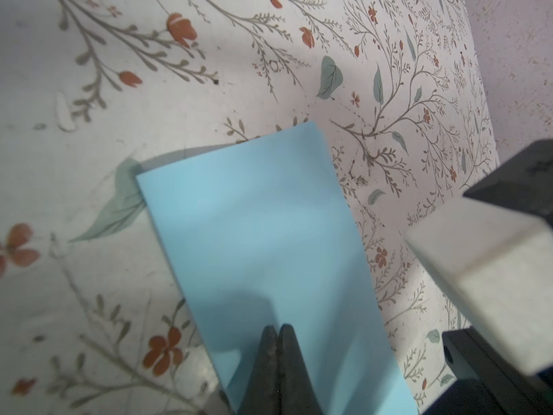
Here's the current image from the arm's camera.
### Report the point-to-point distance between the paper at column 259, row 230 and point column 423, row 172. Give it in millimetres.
189

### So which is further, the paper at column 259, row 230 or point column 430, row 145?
point column 430, row 145

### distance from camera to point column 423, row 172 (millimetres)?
216

